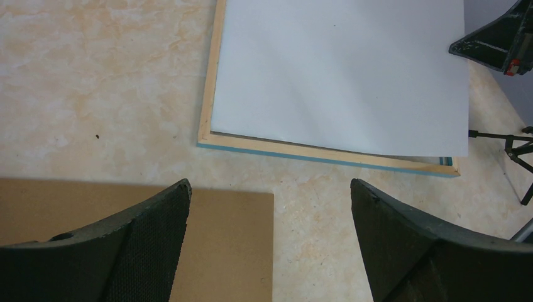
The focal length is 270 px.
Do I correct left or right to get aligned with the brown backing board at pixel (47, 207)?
Left.
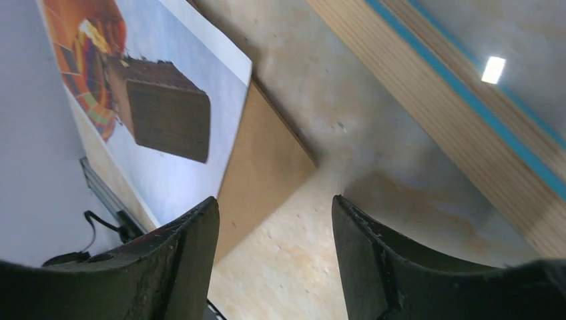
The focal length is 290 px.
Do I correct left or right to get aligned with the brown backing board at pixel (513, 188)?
Right.
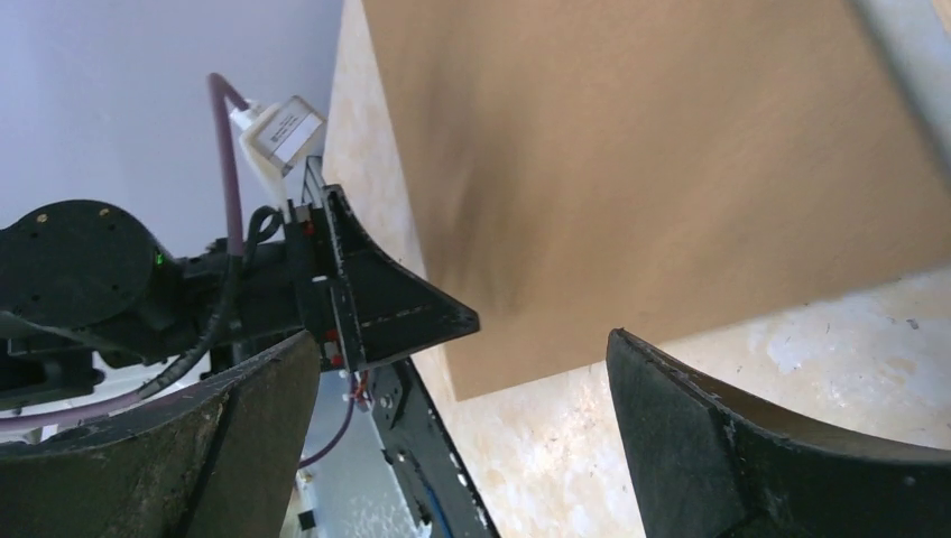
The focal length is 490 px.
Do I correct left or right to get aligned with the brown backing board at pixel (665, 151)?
Right.
